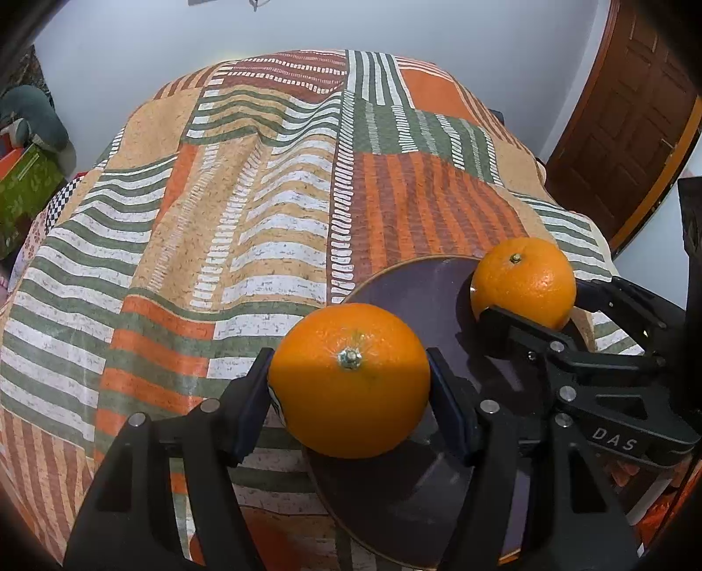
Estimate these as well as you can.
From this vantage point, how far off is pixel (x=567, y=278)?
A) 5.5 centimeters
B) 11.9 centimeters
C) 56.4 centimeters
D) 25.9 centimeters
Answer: B
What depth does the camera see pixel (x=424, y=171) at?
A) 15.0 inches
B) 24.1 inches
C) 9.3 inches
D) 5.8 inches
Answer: C
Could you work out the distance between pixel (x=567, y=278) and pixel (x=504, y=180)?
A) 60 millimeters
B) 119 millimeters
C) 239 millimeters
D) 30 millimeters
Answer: C
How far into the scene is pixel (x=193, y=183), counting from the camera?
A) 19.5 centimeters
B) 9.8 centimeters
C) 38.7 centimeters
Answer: A
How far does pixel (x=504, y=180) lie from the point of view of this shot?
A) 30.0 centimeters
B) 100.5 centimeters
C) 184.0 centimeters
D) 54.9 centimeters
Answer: A
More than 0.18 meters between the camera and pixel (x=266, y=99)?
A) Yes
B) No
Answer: A
